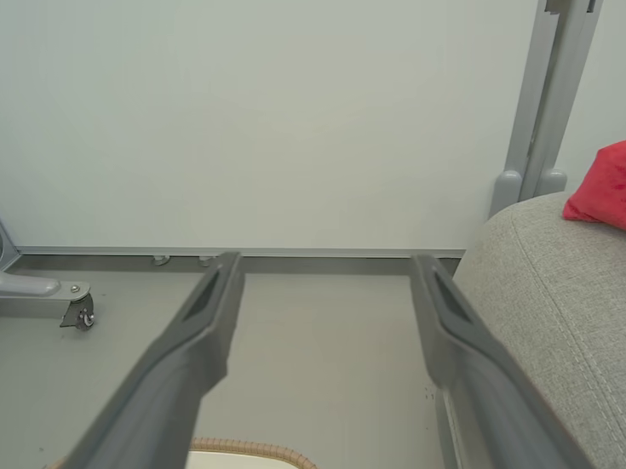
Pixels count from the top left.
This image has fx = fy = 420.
Question: How far off is point (548, 64) from whoever took this picture? Round it.
Answer: 54 cm

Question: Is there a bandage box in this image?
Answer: no

